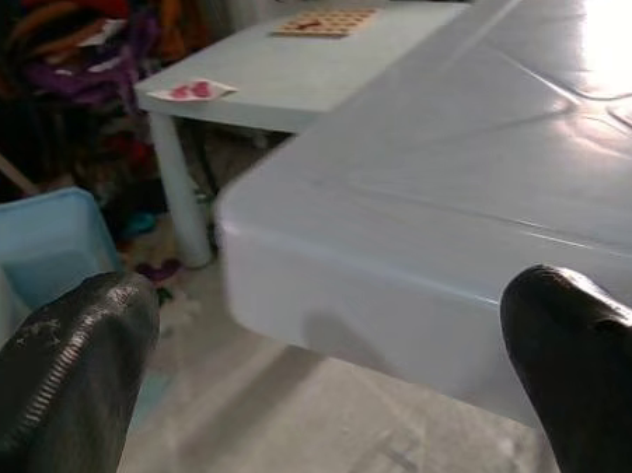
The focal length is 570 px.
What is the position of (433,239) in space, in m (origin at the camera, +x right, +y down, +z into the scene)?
(0.036, 0.001, 0.175)

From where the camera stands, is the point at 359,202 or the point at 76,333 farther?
the point at 359,202

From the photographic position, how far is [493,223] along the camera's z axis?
18.0 cm

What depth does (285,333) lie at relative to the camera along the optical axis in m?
0.206

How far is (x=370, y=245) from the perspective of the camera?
18.4 centimetres

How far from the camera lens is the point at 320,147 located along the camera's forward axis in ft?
0.787

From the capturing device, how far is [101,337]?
0.244 feet

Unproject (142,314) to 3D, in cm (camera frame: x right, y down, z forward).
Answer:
(-2.9, 1.3, 9.4)

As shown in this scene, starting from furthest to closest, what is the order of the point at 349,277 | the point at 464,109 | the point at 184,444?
1. the point at 184,444
2. the point at 464,109
3. the point at 349,277

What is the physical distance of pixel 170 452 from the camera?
3.269 feet

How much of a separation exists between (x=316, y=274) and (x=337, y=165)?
53 millimetres

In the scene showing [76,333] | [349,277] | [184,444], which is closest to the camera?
[76,333]

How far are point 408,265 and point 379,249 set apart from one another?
1.2cm

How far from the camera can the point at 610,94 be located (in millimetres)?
260

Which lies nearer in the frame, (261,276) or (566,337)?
(566,337)

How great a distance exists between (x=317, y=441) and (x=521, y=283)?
3.159 feet

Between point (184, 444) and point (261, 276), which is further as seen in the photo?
point (184, 444)

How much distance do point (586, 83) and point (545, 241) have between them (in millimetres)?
135

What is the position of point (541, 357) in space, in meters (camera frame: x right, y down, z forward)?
(0.036, 0.019, 0.091)

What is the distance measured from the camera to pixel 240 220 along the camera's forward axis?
207mm

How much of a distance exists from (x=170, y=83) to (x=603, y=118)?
1.022m

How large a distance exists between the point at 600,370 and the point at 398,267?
0.337ft

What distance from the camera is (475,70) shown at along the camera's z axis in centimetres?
29.3
